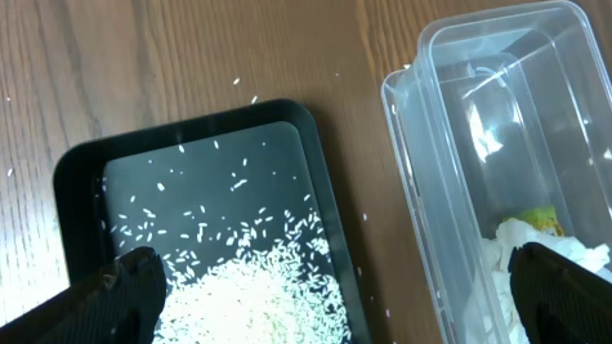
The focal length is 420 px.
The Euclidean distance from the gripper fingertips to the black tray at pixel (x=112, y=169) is 11.3 inches.
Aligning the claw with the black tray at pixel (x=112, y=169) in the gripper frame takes 6.8 inches left and 4.1 inches down.
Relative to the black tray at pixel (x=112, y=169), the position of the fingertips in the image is lower.
